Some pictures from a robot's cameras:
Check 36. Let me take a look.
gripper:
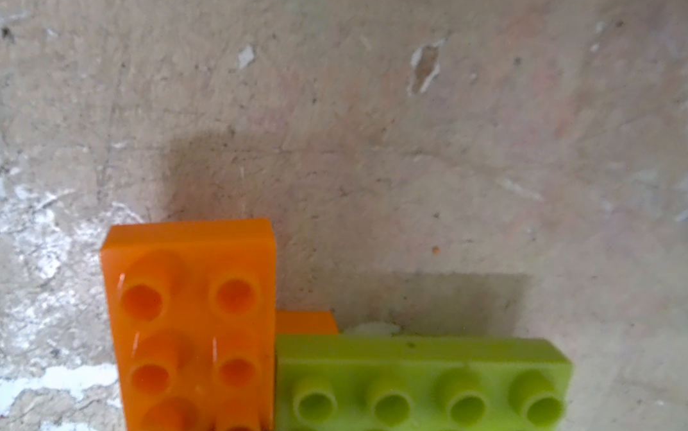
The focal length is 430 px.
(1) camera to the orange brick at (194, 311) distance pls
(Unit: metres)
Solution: 0.079m
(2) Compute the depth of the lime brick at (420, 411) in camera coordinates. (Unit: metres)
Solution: 0.103m
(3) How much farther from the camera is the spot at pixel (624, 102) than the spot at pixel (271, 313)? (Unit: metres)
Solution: 0.030m
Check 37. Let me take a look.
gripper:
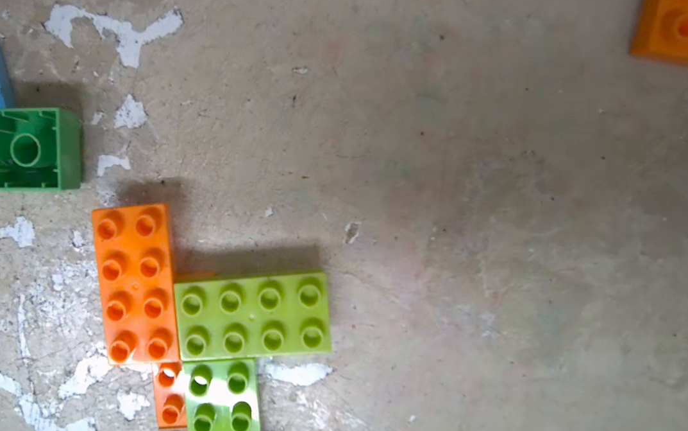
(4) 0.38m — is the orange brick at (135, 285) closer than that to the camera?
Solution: yes
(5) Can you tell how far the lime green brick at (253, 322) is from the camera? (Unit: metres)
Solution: 0.176m
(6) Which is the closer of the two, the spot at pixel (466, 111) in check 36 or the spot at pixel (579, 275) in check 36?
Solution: the spot at pixel (466, 111) in check 36
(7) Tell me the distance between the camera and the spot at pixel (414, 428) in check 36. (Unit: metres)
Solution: 0.104m
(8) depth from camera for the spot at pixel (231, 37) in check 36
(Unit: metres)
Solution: 0.087m
